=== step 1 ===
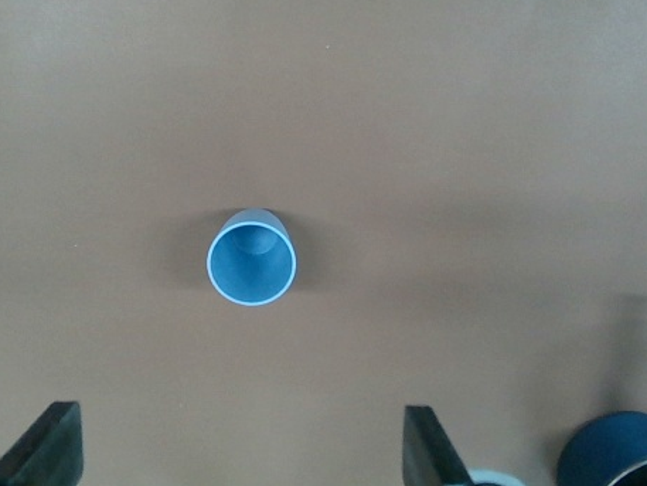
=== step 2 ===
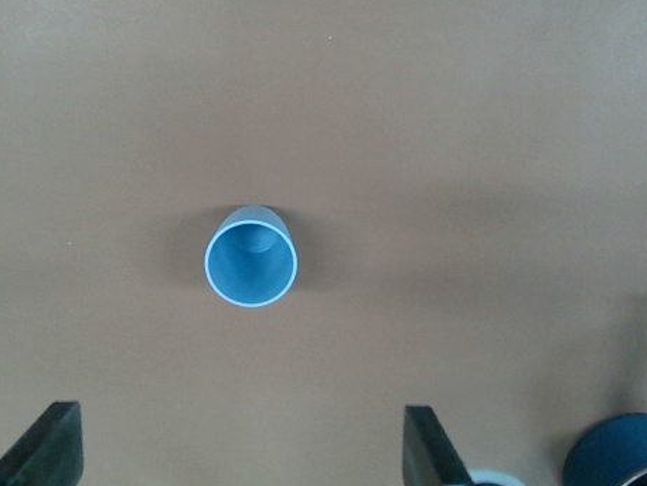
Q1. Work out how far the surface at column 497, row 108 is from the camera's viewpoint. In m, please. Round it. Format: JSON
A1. {"result_m": 0.55}

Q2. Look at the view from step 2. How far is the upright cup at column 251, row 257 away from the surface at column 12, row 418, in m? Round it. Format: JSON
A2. {"result_m": 0.35}

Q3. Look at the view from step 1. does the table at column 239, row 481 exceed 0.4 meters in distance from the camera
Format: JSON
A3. {"result": true}

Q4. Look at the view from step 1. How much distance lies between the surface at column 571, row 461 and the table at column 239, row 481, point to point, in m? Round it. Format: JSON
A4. {"result_m": 0.40}

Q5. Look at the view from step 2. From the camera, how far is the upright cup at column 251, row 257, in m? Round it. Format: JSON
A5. {"result_m": 0.56}

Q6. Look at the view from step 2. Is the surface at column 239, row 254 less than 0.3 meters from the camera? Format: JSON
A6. {"result": false}

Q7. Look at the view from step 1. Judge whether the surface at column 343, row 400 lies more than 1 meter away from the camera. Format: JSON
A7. {"result": false}

